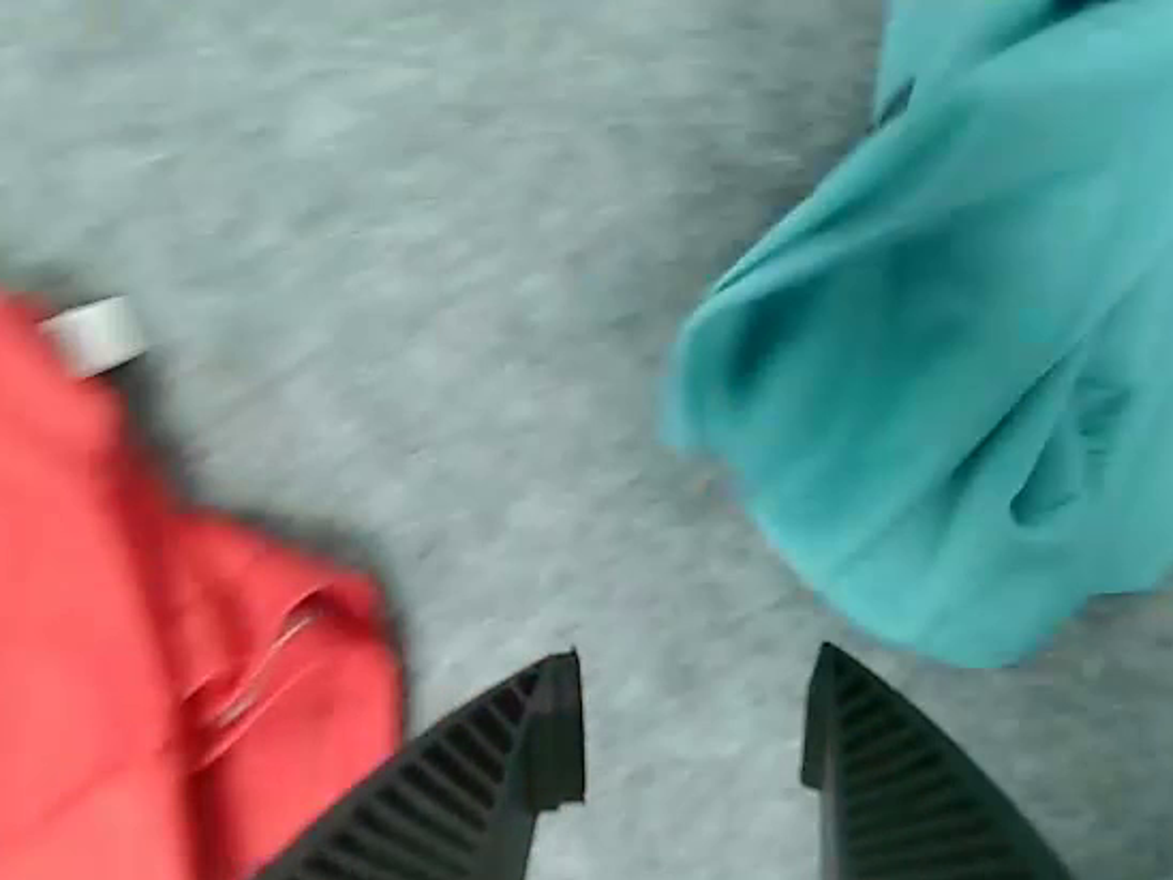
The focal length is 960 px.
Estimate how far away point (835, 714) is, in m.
0.115
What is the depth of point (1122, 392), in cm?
19.4
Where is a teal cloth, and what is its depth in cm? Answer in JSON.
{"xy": [981, 384], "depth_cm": 19.0}
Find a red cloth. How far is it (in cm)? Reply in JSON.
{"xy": [178, 684], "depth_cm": 20.6}
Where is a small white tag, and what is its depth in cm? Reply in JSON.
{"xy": [97, 337], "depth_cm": 22.9}
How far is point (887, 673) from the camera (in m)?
0.207
